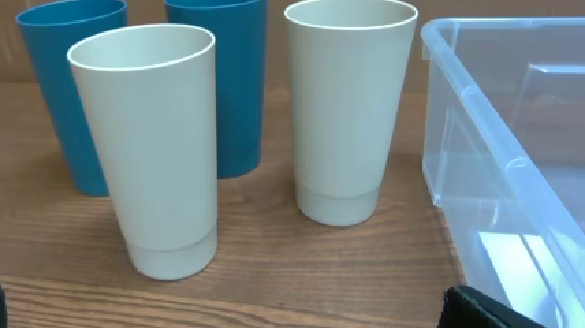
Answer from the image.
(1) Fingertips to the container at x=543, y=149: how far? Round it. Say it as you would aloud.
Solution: Seventeen inches
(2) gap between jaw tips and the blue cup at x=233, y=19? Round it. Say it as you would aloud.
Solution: Eleven inches
